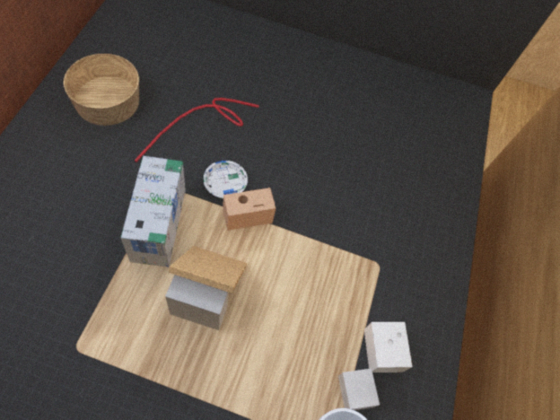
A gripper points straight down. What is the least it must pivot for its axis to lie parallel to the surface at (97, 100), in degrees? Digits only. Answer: 90
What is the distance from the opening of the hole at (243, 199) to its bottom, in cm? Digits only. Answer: 2
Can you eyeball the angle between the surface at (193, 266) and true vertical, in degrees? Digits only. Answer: 39
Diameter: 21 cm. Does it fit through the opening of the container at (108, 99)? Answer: No
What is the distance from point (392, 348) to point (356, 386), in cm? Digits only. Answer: 8
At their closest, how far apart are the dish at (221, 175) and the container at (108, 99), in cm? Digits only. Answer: 19
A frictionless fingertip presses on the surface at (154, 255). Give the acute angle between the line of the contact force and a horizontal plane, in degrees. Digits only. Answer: 0
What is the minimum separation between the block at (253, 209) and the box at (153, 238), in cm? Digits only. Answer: 7
